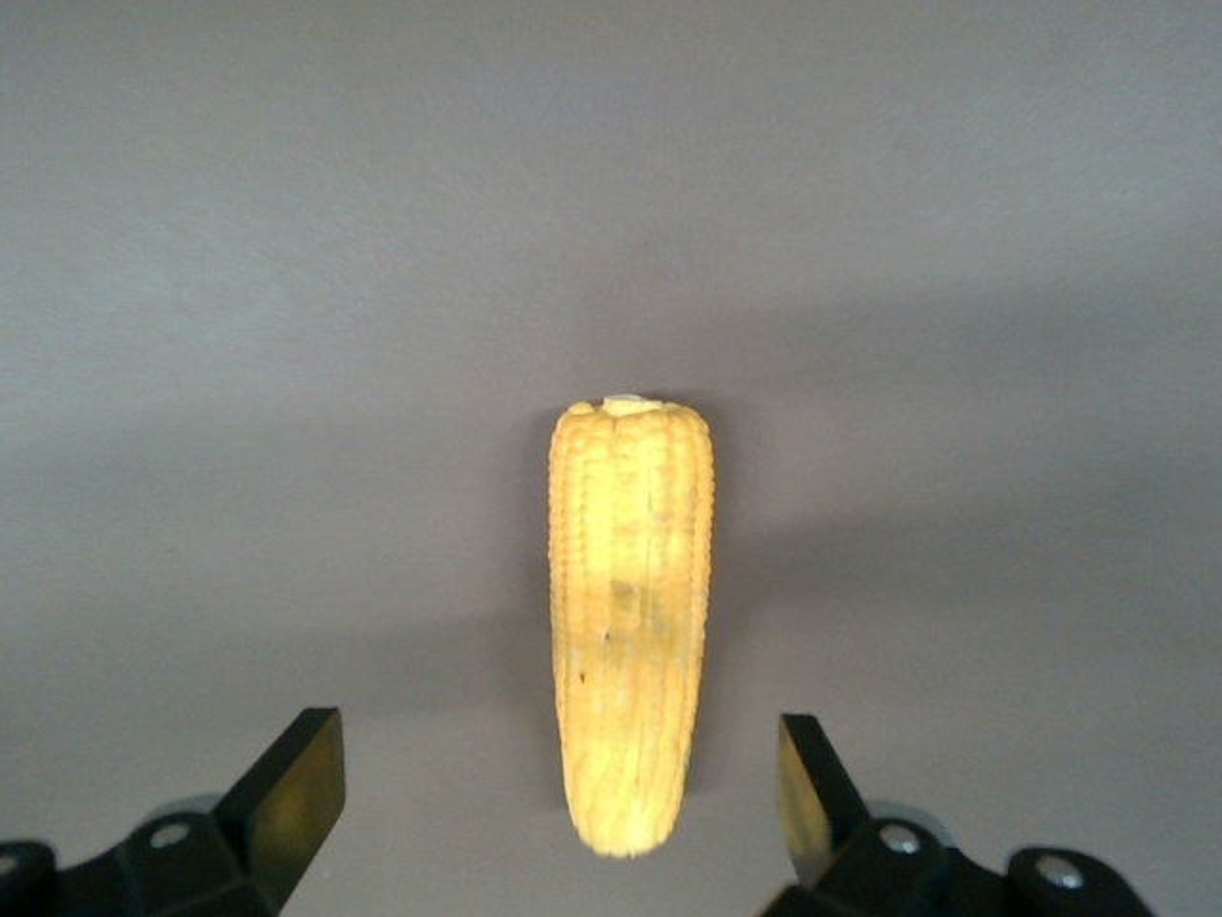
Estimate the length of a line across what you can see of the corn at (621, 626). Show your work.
True span ~ 4.7 cm
Edge pixels: (553, 625), (703, 628)
Span in the image = sqrt((703 - 553)**2 + (628 - 625)**2) = 150 px
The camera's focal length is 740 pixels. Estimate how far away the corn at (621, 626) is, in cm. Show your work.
Distance from the camera = focal length * true span / span in the image = 740 * 4.7 / 150 = 23.2 cm
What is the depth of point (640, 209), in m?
0.240
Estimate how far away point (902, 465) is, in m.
0.256
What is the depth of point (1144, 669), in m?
0.270
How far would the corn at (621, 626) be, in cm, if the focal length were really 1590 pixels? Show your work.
Distance from the camera = focal length * true span / span in the image = 1590 * 4.7 / 150 = 49.8 cm
